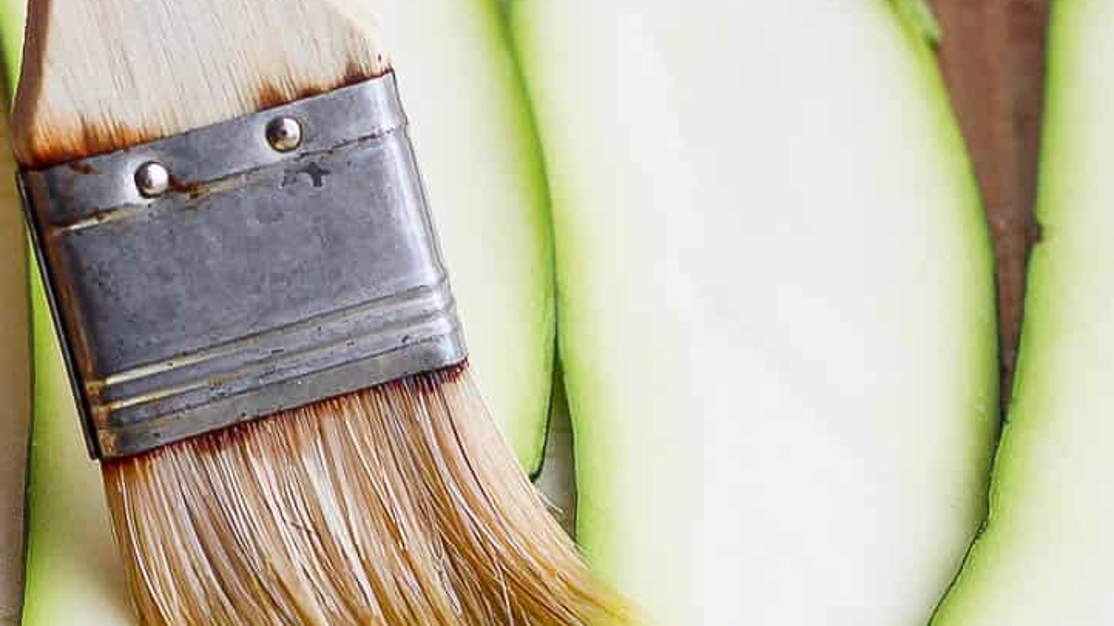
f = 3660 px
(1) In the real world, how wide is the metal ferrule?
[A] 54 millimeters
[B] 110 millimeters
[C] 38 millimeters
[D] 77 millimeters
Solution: [C] 38 millimeters
